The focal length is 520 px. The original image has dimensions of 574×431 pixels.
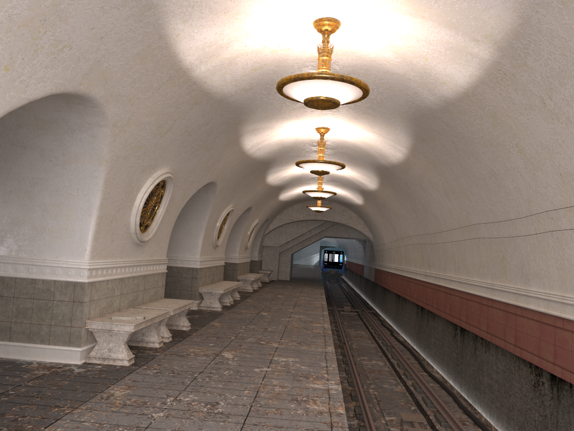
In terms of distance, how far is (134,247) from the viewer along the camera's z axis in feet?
25.7

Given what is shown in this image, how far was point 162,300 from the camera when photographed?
9025mm

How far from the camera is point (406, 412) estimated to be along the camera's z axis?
9.06 meters

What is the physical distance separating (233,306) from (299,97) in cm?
878

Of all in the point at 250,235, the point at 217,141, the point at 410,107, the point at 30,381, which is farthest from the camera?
the point at 250,235

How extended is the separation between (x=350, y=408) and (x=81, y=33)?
7.00 m

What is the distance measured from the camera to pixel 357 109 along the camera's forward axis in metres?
8.77

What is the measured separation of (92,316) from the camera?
6506 mm

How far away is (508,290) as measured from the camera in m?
7.54

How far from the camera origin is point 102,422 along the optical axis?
429cm

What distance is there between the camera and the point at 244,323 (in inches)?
414

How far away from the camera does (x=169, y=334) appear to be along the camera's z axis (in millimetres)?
8100

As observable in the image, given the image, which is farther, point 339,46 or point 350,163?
point 350,163

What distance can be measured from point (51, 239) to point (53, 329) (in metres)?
1.09

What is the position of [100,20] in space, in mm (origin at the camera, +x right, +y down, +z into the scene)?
(-1511, -1580, 4204)

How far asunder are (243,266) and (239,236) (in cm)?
191

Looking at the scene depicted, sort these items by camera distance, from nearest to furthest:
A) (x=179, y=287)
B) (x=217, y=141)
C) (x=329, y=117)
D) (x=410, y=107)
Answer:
1. (x=410, y=107)
2. (x=217, y=141)
3. (x=329, y=117)
4. (x=179, y=287)

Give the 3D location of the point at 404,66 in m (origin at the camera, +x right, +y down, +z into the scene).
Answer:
(1.44, -1.83, 6.39)

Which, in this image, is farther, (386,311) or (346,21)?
(386,311)

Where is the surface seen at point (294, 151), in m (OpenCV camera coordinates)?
(0.18, -1.55, 12.53)

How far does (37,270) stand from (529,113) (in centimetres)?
588

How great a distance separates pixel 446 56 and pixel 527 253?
293cm

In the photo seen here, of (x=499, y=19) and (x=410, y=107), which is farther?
(x=410, y=107)
